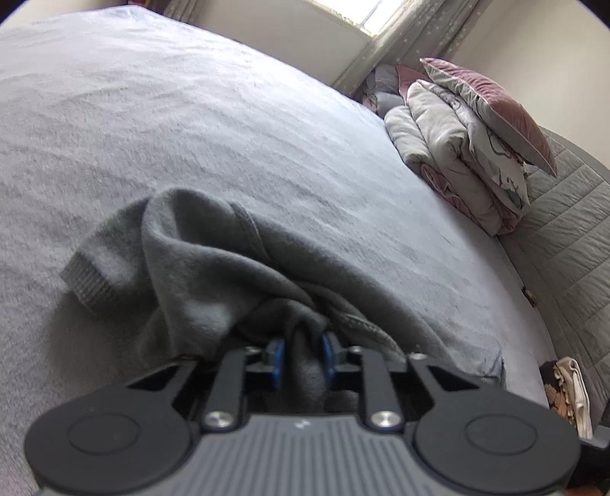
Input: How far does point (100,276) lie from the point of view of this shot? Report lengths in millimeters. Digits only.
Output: 121
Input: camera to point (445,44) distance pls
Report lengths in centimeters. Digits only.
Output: 157.7
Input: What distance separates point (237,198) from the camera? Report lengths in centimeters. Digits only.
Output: 26.8
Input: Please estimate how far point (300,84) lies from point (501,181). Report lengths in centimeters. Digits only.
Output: 76.2
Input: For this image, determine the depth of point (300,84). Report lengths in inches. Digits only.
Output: 34.3
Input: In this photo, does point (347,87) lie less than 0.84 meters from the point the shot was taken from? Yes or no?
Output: No.
